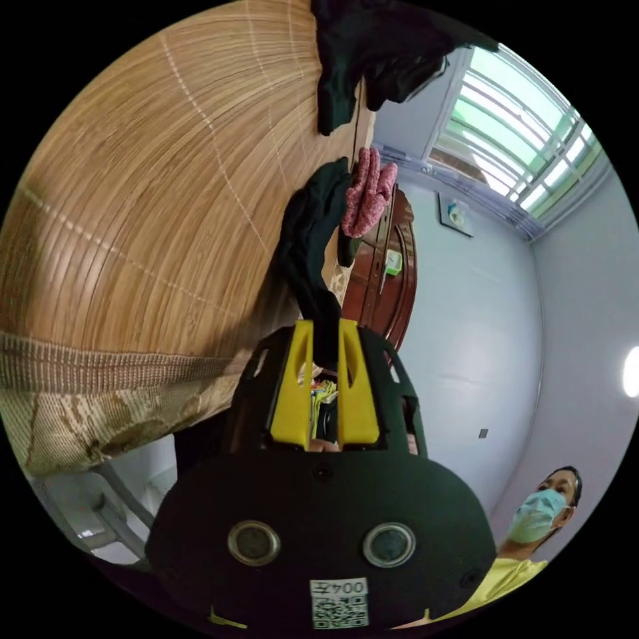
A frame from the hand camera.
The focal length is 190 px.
Work out how far the spot at <355, 231> is from the camera's viewpoint.
A. 195.3cm B. 90.1cm
Answer: B. 90.1cm
Determine whether the spot at <323, 424> or the spot at <447, 301> is closer to the camera.
A. the spot at <323, 424> B. the spot at <447, 301>
Answer: A. the spot at <323, 424>
How much is the distance from the spot at <355, 231> to the spot at <474, 397>?
A. 123.7cm B. 77.1cm C. 198.4cm D. 318.3cm
Answer: C. 198.4cm
From this vantage point, how far off is the spot at <403, 339>?
A. 342.3cm B. 159.7cm C. 74.5cm D. 734.0cm
Answer: B. 159.7cm
Identify whichever of the spot at <280, 468> and the spot at <209, 273> lies farther from the camera.
A. the spot at <209, 273> B. the spot at <280, 468>
Answer: A. the spot at <209, 273>
How far away from the viewer does the spot at <474, 397> sit?
A. 1404.6cm B. 149.0cm C. 664.9cm D. 314.7cm
Answer: B. 149.0cm
Kindly provide the distance between the spot at <447, 301> and the spot at <323, 424>.
A. 358.0cm B. 79.8cm C. 758.2cm D. 169.0cm
Answer: D. 169.0cm
